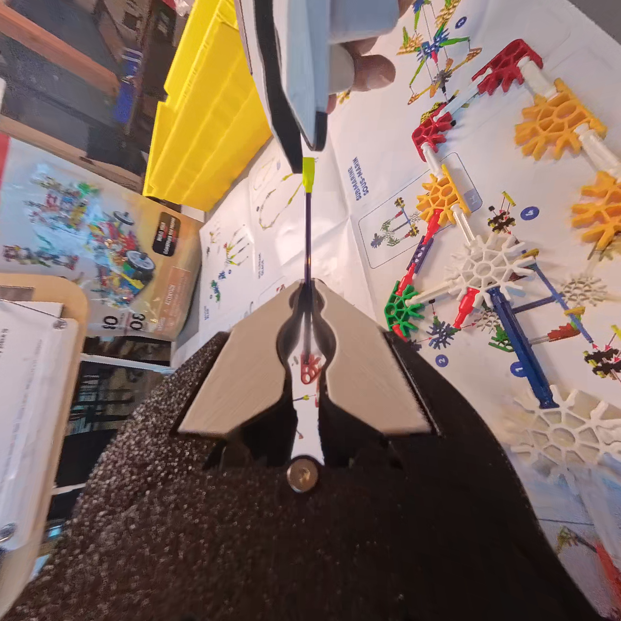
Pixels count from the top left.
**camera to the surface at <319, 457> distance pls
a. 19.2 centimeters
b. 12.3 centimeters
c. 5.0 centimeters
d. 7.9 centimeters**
a. 19.2 centimeters

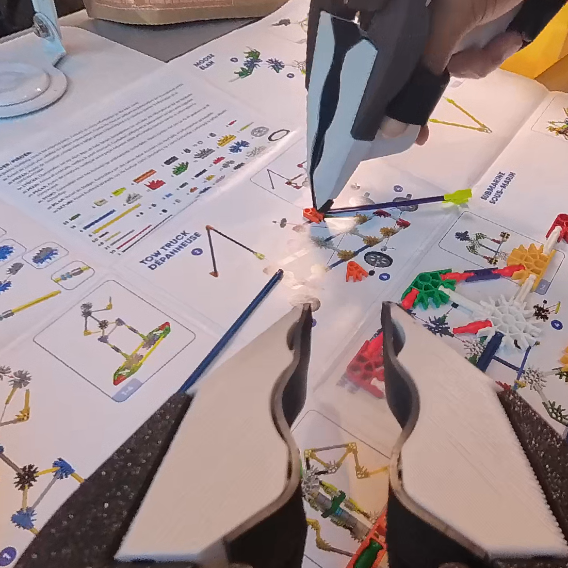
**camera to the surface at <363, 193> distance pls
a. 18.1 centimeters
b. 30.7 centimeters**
b. 30.7 centimeters

